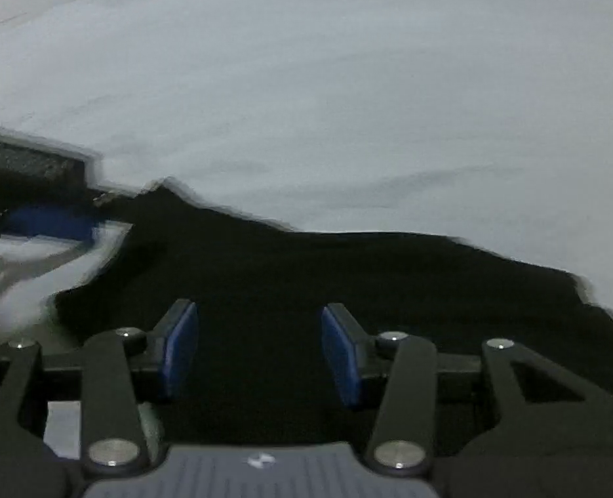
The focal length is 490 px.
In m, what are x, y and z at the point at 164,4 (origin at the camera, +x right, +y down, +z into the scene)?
(-0.239, -0.415, 0.732)

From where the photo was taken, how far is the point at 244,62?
0.49 meters

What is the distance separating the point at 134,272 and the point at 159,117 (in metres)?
0.21

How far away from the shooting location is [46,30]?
0.69 meters

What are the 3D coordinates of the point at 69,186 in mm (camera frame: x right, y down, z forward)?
(-95, -24, 179)

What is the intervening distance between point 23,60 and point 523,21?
71.8cm

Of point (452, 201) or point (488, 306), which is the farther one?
point (452, 201)

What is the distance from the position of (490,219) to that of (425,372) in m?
0.22

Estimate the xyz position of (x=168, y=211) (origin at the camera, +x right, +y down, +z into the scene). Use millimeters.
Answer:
(-82, -22, 282)

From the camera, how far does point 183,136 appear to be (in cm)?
37.3

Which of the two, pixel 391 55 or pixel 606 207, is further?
pixel 391 55

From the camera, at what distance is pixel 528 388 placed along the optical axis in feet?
0.28

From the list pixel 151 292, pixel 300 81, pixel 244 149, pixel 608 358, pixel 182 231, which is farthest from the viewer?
pixel 300 81

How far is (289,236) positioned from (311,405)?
0.322ft

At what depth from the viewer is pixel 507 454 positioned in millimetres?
60

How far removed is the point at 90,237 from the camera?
10.75 inches

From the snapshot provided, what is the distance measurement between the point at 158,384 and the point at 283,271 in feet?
0.44

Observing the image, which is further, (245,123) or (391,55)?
(391,55)

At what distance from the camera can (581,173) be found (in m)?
0.31

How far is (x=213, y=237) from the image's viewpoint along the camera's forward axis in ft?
0.82

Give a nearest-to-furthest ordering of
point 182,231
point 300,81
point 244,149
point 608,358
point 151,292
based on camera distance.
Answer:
point 608,358 < point 151,292 < point 182,231 < point 244,149 < point 300,81

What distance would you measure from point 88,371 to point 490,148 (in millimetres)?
327

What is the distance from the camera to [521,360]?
3.52 inches
